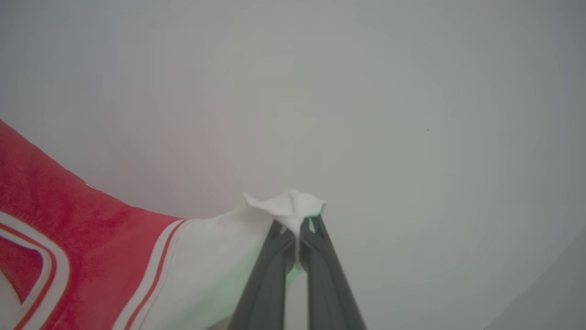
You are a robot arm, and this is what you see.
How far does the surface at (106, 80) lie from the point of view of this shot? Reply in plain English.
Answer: The surface at (106, 80) has a depth from the camera of 35.3 cm.
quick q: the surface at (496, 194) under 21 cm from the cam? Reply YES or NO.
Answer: NO
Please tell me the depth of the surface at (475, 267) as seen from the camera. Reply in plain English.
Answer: From the look of it, the surface at (475, 267) is 36.6 cm from the camera.
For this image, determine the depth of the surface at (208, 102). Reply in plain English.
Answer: The surface at (208, 102) has a depth from the camera of 35.3 cm.
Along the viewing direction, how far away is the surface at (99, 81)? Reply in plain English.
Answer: The z-distance from the camera to the surface at (99, 81) is 35.4 cm.
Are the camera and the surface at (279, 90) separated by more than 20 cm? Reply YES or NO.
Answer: YES
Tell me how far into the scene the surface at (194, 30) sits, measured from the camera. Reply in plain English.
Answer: The scene depth at the surface at (194, 30) is 33.0 cm.
